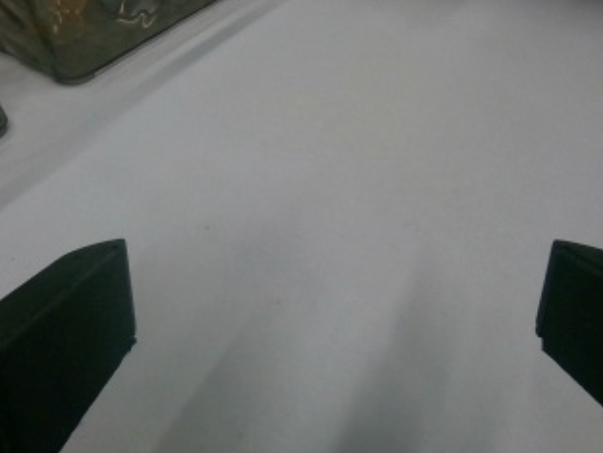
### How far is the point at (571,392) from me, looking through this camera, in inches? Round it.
I'd say 5 in.

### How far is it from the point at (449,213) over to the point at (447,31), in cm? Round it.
Straight line: 16 cm.

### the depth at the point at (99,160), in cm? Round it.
The point at (99,160) sits about 17 cm away.

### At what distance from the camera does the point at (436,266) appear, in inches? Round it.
6 in, roughly.

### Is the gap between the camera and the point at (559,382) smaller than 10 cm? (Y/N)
N

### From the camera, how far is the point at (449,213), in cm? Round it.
Approximately 18 cm.

